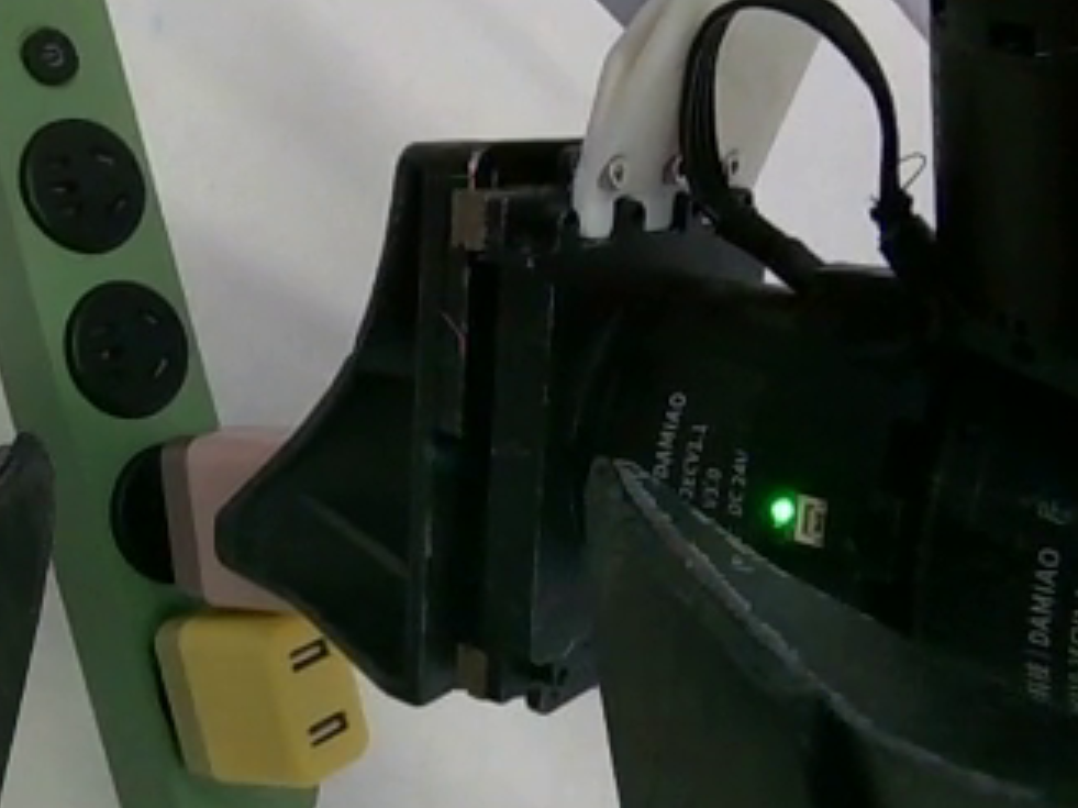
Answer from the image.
- Compared to the yellow plug seen at (x=265, y=700), does the green power strip seen at (x=24, y=87) lie to the left or the right in this wrist-camera image?
= left
- With fingers that open to 3.7 cm, is the yellow plug seen at (x=265, y=700) too wide for the gripper to close around it?
= Yes
- In the image, should the green power strip seen at (x=24, y=87) move up or down to reach the yellow plug seen at (x=265, y=700)?
= down
